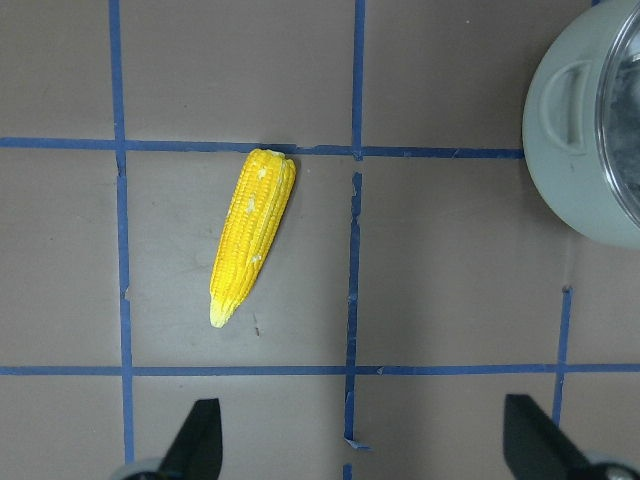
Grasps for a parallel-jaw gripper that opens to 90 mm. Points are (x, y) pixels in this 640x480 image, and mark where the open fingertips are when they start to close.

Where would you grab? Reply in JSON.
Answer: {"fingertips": [[214, 228], [279, 250]]}

